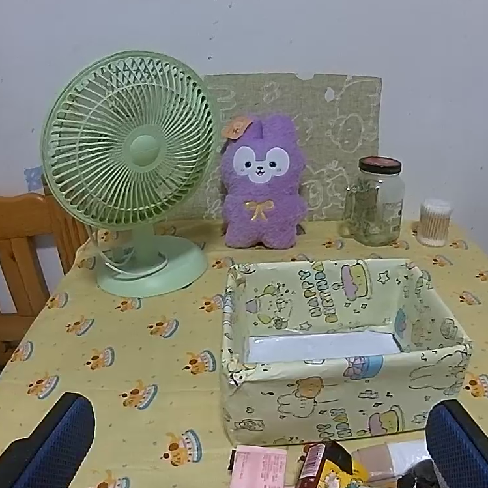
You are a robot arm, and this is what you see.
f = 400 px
<question>If crop_x is updated from the desk fan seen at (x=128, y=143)'s center x to the plush toy's center x, does the crop move toward the right or left?</question>
<answer>Right.</answer>
<question>If a card slides sideways across the lens and the plush toy is still visible after the desk fan is hidden, which side did the card come from, left or right?</question>
<answer>Left.</answer>
<question>Would the desk fan need a longer hook than the plush toy to pull it in to the camera?</question>
<answer>No.</answer>
<question>If the camera's far clipping plane were pulled steadily inward, which of the desk fan or the plush toy would get clipped first?</question>
<answer>The plush toy.</answer>
